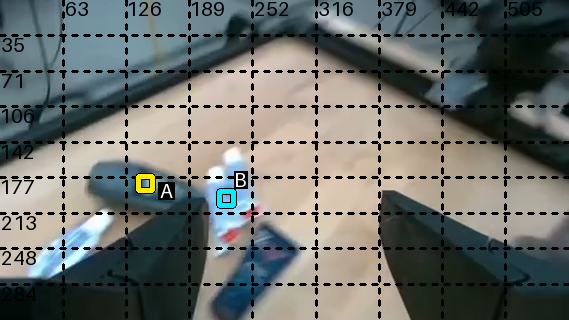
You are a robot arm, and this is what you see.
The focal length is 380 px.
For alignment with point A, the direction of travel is left.
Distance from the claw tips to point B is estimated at 27.3 centimetres.
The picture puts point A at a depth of 35.4 centimetres.
